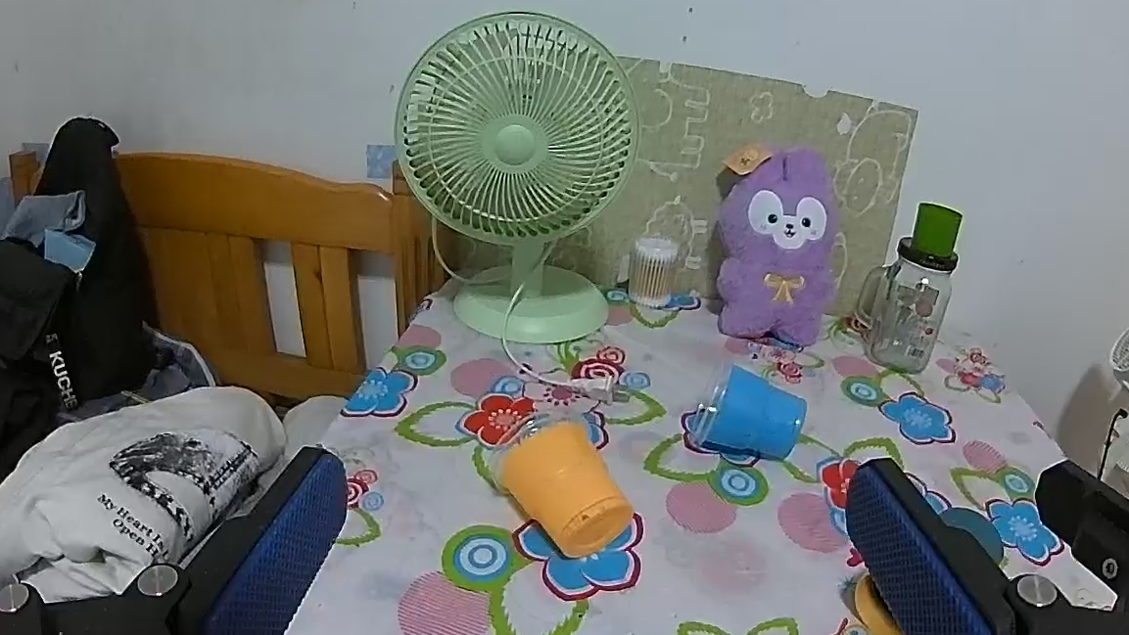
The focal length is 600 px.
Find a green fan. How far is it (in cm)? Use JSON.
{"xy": [518, 112], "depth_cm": 49.1}
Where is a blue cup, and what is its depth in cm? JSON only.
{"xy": [752, 417], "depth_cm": 44.8}
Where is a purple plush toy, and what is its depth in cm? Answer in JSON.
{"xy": [779, 213], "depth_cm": 64.3}
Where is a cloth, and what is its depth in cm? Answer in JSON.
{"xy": [121, 492], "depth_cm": 39.0}
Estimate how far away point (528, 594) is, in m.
0.331
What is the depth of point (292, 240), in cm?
75.2
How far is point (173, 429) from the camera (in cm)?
53.9
